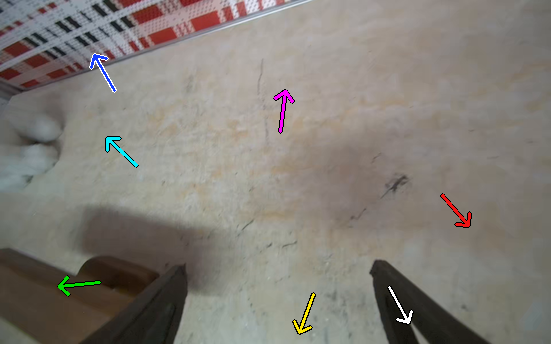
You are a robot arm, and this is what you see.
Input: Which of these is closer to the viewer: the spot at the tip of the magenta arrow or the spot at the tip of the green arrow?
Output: The spot at the tip of the green arrow.
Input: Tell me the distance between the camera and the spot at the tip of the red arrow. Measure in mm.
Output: About 172 millimetres.
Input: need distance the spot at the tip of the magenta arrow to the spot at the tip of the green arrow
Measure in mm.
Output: About 303 millimetres.
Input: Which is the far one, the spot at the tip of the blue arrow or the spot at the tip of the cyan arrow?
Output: The spot at the tip of the blue arrow.
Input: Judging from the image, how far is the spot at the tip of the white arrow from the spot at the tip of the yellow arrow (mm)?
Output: About 135 millimetres.
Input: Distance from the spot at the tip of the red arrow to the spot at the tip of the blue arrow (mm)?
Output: About 776 millimetres.
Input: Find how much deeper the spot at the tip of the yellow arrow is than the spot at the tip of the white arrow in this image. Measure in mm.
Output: About 102 millimetres.
